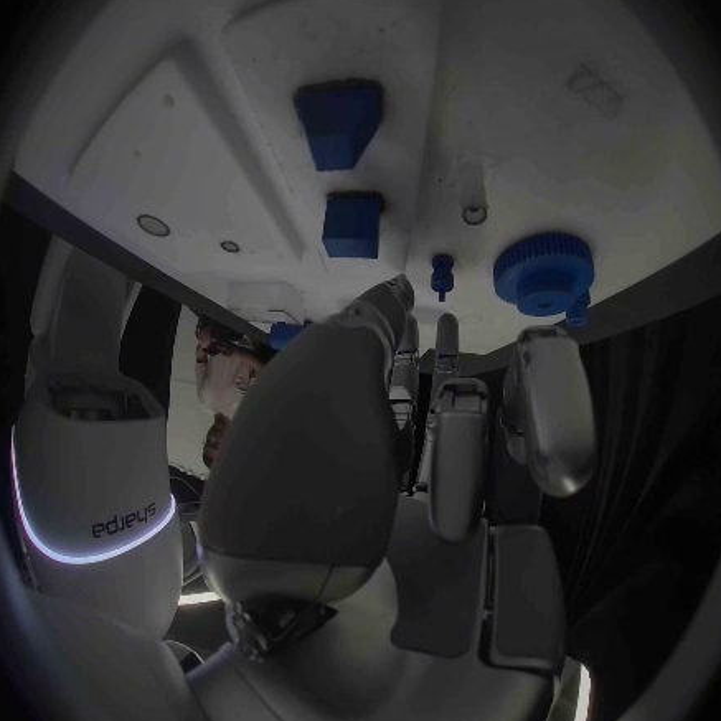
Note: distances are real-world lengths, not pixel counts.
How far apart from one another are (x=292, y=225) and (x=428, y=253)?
78 millimetres

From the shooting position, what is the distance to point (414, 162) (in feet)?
0.209

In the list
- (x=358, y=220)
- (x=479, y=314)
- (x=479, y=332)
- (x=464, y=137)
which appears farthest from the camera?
(x=479, y=332)

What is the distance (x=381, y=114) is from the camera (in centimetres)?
5.0

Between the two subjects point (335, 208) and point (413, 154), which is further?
point (335, 208)

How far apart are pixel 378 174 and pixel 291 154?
3.1cm

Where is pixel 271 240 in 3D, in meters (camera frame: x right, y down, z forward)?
(-0.050, -0.054, 0.115)

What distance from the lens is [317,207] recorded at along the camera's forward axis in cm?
9.0

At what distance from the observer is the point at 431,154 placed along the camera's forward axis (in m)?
0.067

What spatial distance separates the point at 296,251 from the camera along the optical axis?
12.9 centimetres

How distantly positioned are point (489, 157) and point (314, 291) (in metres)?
0.166

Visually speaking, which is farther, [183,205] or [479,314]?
[479,314]

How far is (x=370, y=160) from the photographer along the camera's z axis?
66mm

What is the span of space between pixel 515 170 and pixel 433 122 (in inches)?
1.42

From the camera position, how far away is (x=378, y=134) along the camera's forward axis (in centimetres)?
5.6

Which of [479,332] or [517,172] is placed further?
[479,332]

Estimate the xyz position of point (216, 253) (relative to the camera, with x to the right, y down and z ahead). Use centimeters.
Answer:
(-9.6, -5.7, 12.8)

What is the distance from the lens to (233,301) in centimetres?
19.5

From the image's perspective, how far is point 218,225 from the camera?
100mm

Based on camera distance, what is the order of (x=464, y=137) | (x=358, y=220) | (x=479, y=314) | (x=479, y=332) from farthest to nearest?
(x=479, y=332) > (x=479, y=314) > (x=358, y=220) > (x=464, y=137)

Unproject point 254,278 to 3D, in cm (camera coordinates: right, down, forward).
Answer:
(-9.4, -5.9, 18.4)

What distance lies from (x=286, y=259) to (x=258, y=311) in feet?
0.272

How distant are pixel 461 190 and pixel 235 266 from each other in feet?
0.487
